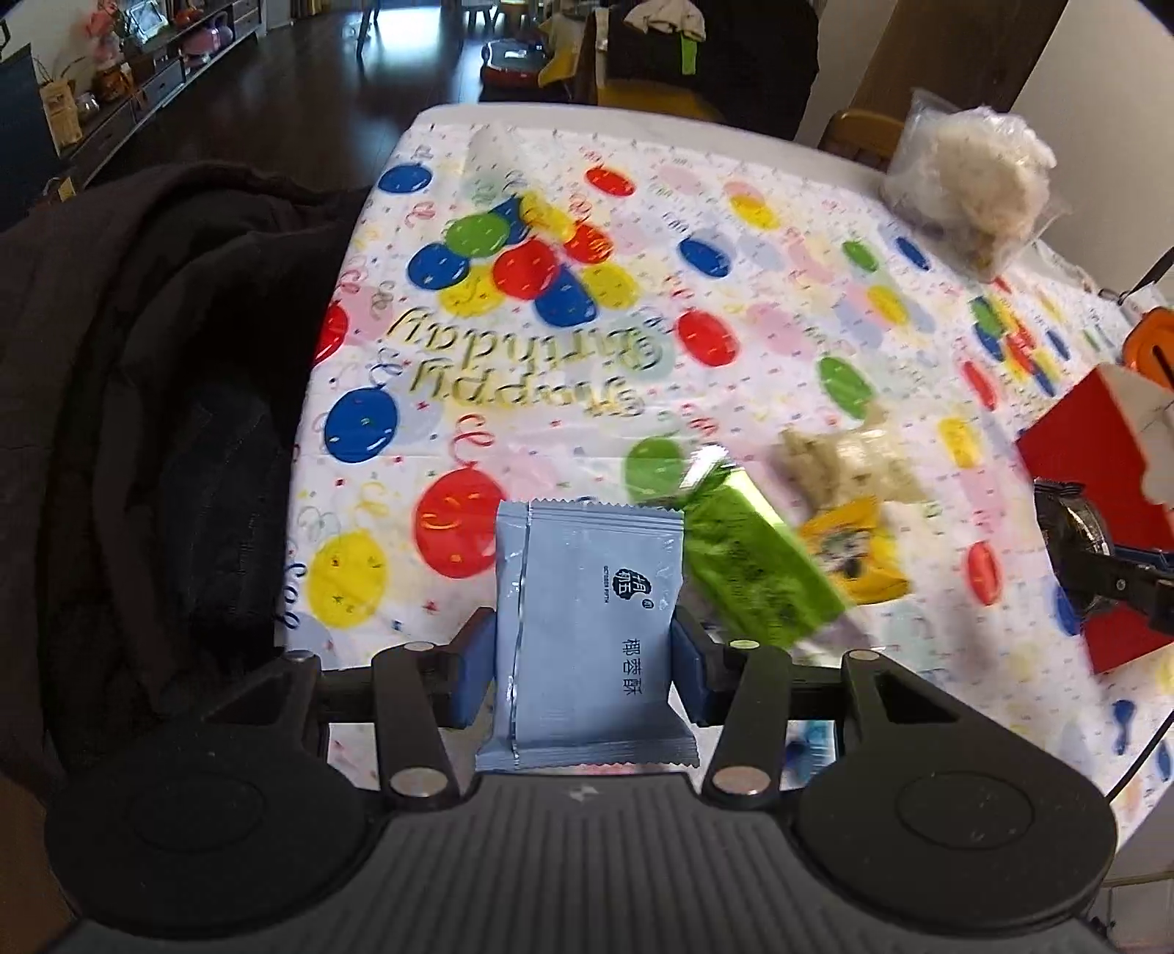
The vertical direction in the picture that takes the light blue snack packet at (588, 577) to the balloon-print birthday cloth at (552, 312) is up.
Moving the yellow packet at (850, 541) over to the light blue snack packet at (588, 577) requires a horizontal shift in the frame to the left.
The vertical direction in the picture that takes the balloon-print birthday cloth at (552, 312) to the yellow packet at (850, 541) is down.
